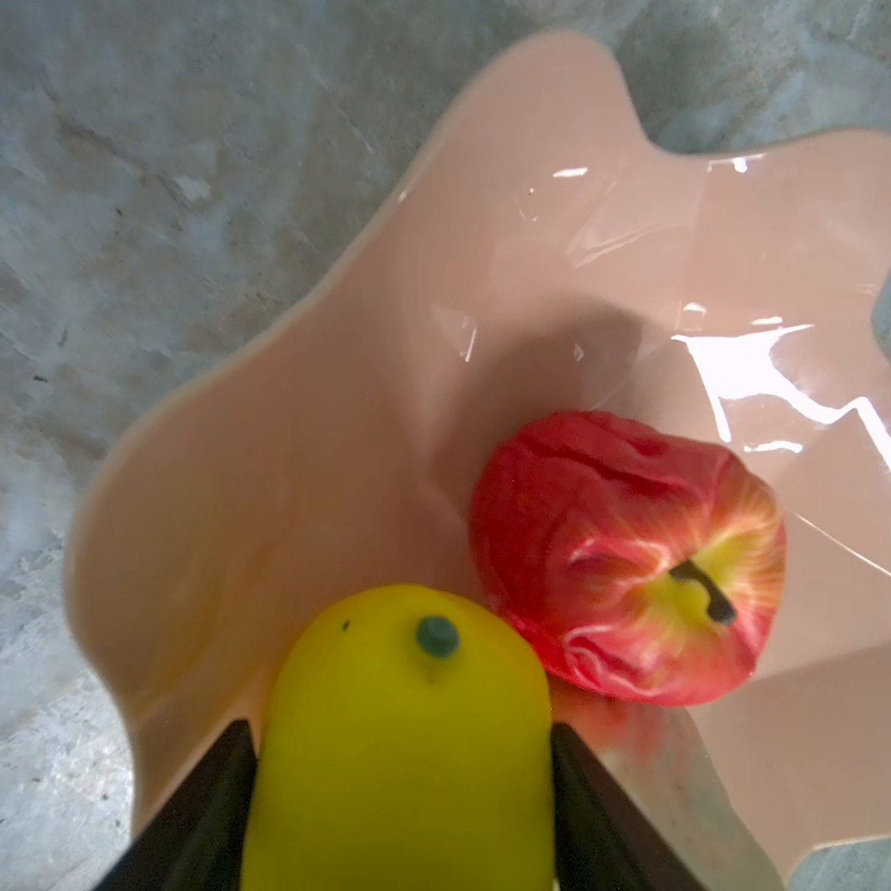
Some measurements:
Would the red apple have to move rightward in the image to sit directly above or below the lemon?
no
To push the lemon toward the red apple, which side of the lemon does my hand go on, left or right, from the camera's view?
left
